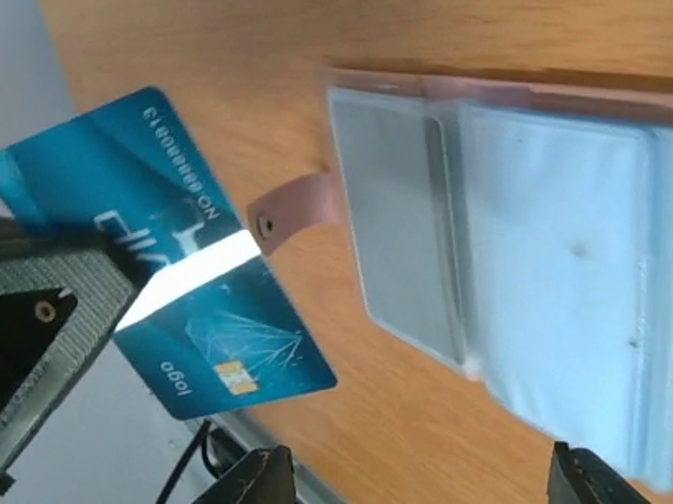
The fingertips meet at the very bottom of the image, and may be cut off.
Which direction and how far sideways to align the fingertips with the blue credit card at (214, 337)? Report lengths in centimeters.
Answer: Just about 5.1 centimeters left.
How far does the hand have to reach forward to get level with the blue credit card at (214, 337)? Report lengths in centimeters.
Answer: 6.4 centimeters along the approach axis.
